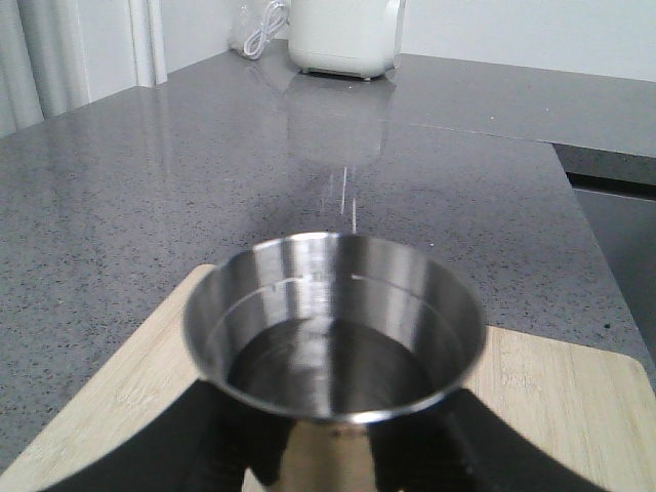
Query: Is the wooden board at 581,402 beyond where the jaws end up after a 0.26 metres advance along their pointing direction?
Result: No.
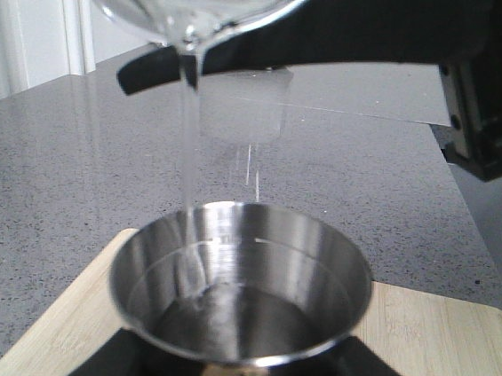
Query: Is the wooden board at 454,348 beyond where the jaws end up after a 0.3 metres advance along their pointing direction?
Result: No.
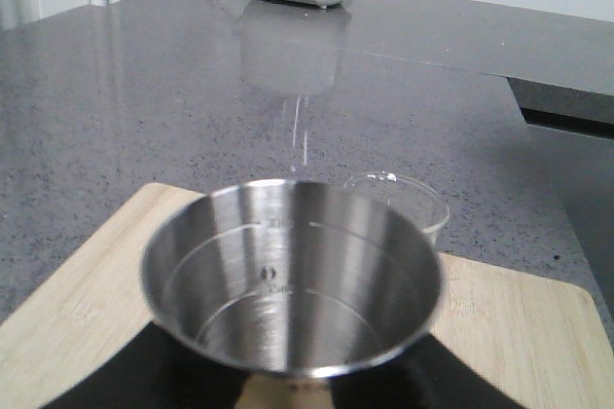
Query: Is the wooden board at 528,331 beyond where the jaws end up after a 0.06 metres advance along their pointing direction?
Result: Yes.
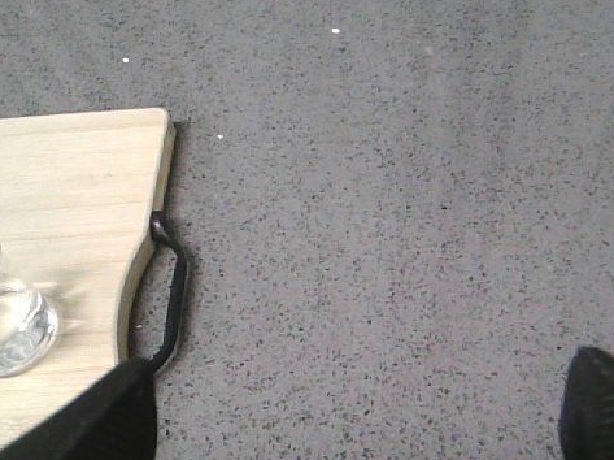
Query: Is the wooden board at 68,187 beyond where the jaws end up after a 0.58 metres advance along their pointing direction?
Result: No.
